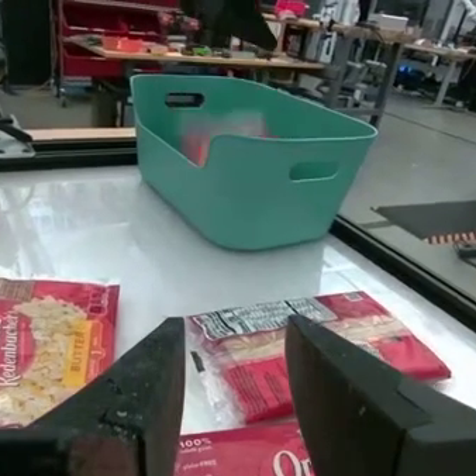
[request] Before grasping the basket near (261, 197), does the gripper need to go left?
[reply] nope
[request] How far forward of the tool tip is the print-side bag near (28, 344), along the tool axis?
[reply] around 5.9 in
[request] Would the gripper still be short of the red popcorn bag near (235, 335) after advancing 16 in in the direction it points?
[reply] nope
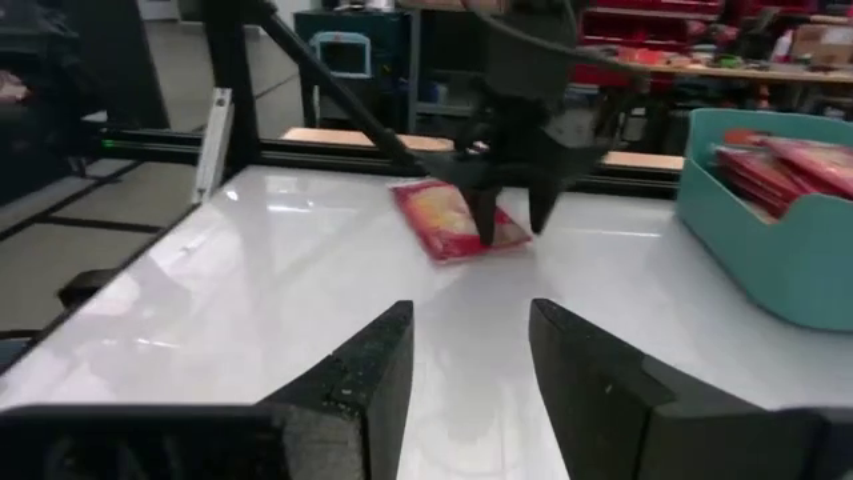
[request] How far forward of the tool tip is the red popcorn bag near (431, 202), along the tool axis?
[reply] around 15.1 in
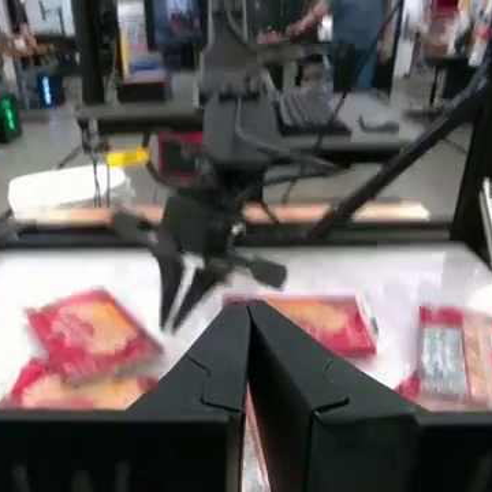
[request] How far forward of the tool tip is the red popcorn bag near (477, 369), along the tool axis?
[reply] around 9.6 in
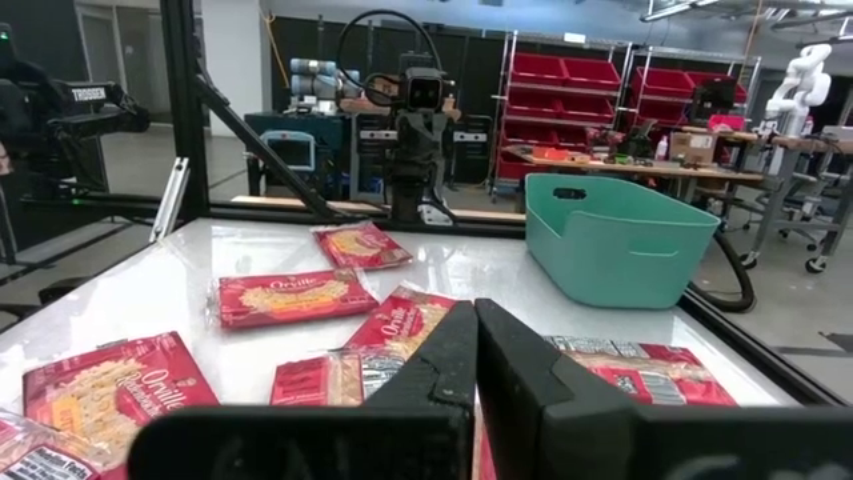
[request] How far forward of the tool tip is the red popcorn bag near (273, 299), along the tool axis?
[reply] around 12.1 in
